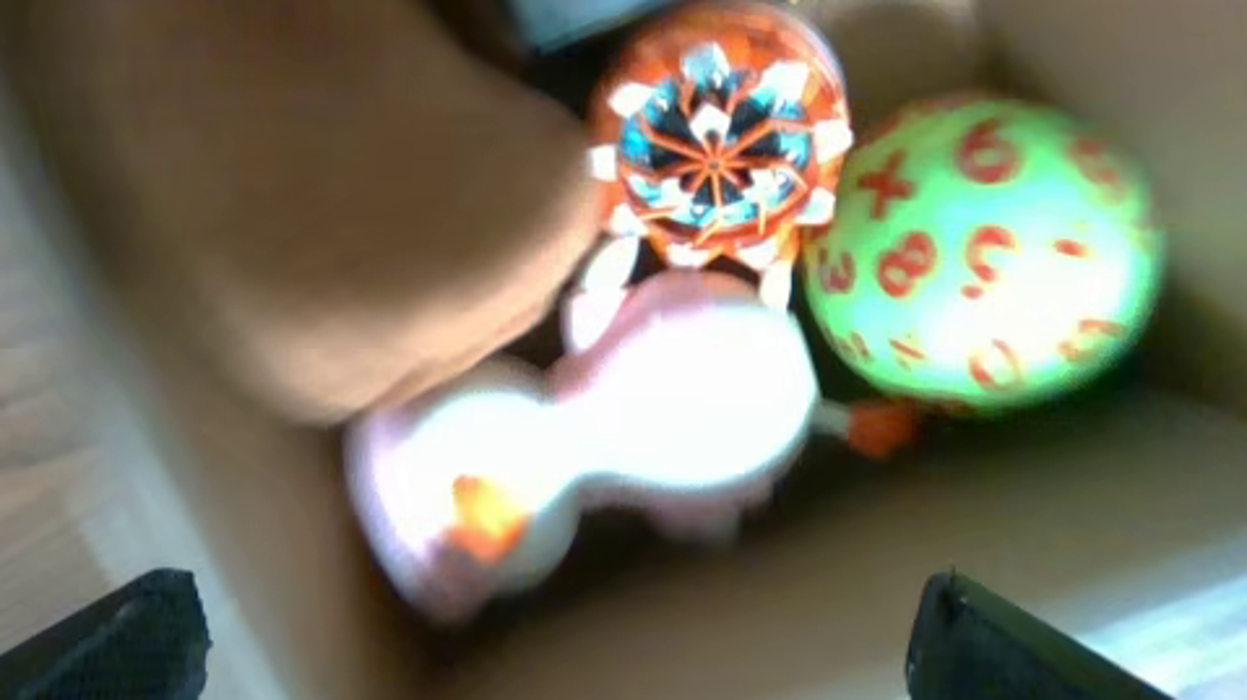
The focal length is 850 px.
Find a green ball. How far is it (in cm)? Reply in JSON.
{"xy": [985, 261], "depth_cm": 15.2}
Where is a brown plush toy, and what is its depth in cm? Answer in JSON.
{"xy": [342, 173], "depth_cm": 14.1}
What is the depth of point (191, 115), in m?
0.133
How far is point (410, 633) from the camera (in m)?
0.187
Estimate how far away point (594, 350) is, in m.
0.177
